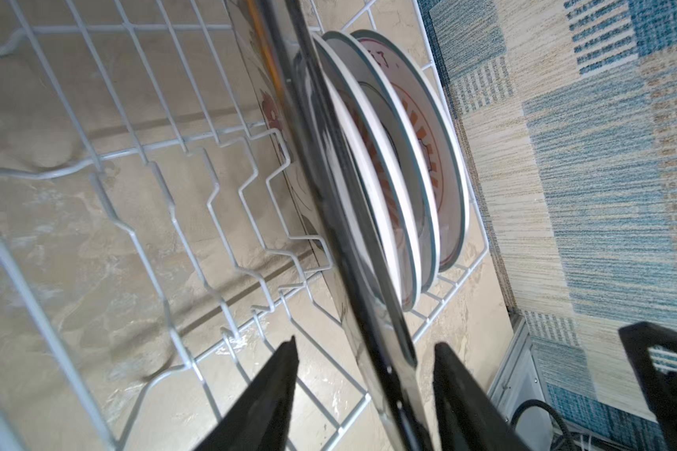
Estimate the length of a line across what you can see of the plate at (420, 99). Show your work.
Real size: about 13.0 cm
Edges: (386, 37), (463, 244)
Size in pixels = sqrt((463 - 386)^2 + (244 - 37)^2) = 221 px
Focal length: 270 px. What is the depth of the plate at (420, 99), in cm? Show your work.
Distance from the camera = focal length * real size / size in pixels = 270 * 13.0 / 221 = 15.9 cm
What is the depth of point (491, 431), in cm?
6.1
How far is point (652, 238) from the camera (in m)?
0.410
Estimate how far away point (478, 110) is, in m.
0.525
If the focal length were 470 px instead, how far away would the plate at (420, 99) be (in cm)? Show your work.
Distance from the camera = focal length * real size / size in pixels = 470 * 13.0 / 221 = 27.6 cm
